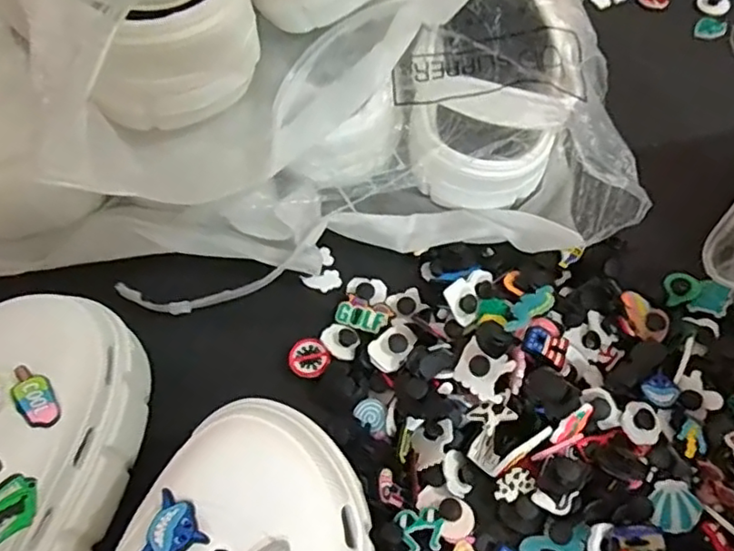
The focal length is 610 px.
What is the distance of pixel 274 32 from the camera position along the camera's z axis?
36.3 cm

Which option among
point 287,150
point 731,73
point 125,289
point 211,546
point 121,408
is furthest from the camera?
point 731,73

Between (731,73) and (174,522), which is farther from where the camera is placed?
(731,73)

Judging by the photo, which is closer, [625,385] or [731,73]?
[625,385]

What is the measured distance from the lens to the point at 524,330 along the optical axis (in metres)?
0.341

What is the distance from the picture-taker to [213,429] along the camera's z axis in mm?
269

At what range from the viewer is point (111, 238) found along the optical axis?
1.269ft

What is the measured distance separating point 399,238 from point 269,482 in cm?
18.9

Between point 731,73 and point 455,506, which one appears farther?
point 731,73

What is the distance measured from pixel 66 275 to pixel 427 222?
23.2 centimetres

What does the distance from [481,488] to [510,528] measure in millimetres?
25

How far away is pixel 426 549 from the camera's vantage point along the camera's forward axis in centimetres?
31.4

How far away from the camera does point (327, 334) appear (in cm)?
36.8

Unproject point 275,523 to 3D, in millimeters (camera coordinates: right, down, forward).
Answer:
(-37, 101, 250)

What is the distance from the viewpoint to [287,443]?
26.7cm

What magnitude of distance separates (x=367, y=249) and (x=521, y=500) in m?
0.180

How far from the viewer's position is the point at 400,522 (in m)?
0.317

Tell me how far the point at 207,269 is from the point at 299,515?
0.189 meters

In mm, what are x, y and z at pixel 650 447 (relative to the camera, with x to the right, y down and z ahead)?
(154, 94, 334)

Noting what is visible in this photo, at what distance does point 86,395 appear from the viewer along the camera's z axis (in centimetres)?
28.3

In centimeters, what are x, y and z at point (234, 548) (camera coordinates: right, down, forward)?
(-5.3, 10.9, 24.4)

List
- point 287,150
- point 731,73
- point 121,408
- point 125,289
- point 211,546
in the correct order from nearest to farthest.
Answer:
1. point 211,546
2. point 121,408
3. point 287,150
4. point 125,289
5. point 731,73

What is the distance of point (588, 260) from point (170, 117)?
0.876ft
